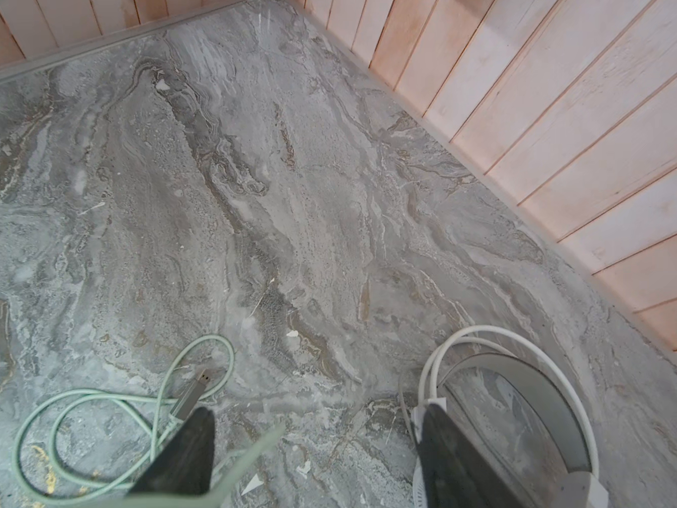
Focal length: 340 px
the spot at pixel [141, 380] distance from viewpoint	327 millimeters
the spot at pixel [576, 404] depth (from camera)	387 millimeters
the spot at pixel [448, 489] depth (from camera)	84 millimeters
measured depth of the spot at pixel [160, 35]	508 millimeters
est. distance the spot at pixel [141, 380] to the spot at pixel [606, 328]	574 millimeters
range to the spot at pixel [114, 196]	389 millimeters
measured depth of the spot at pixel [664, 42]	366 millimeters
